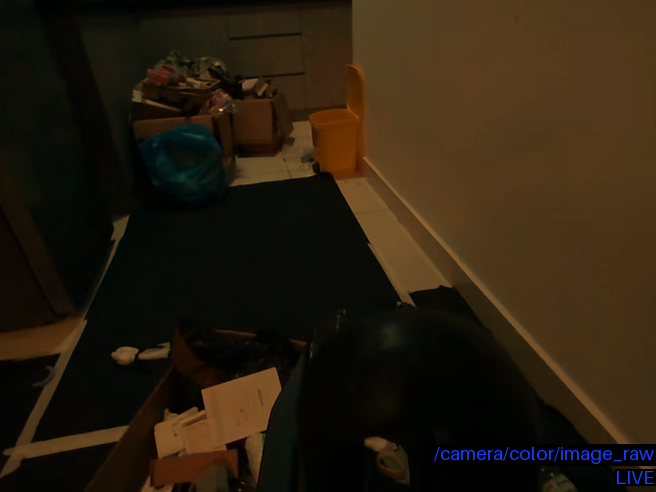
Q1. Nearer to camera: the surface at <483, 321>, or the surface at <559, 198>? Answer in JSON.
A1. {"result": "surface at <559, 198>"}

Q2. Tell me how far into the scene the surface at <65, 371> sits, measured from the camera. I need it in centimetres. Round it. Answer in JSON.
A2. {"result_cm": 95}

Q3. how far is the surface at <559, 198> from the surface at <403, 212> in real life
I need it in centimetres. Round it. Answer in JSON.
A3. {"result_cm": 72}

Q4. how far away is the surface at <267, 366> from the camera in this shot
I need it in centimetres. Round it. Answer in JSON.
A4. {"result_cm": 72}

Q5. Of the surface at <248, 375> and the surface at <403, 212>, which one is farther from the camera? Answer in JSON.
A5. {"result": "surface at <403, 212>"}

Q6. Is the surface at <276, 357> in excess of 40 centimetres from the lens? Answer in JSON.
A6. {"result": true}

